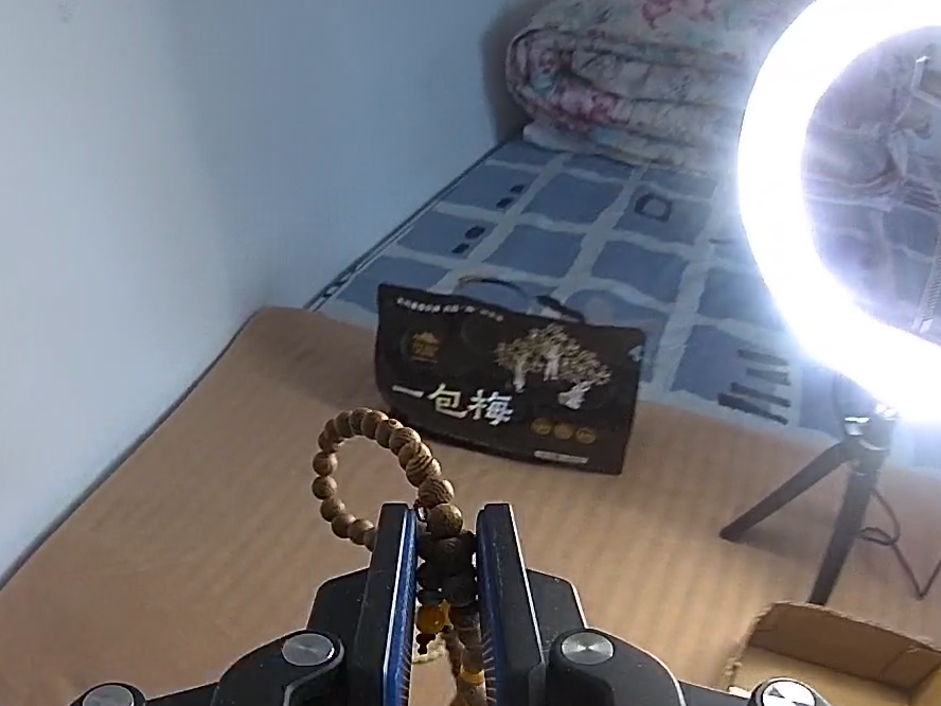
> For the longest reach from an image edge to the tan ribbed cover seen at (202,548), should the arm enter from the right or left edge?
right
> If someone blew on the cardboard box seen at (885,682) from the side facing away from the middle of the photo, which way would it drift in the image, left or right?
left
